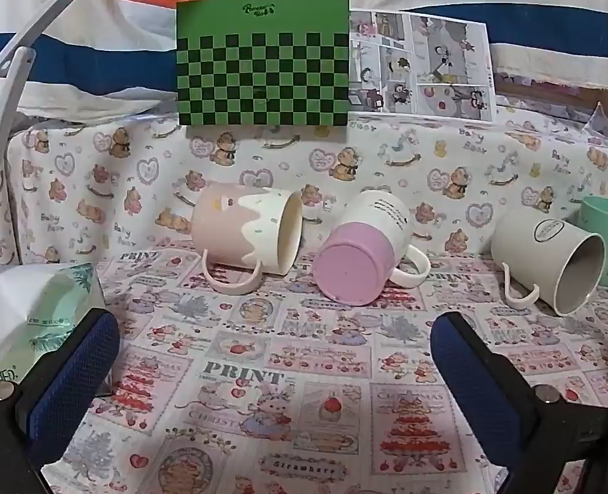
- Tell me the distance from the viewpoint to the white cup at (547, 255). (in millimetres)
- 284 mm.
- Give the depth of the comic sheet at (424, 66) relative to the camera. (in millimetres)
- 434 mm.
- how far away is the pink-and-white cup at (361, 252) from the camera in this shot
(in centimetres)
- 29.1 cm.
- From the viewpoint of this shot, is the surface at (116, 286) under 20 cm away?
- No.
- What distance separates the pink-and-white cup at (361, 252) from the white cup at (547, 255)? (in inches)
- 7.0 in.
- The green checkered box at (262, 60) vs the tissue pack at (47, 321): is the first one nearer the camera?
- No.
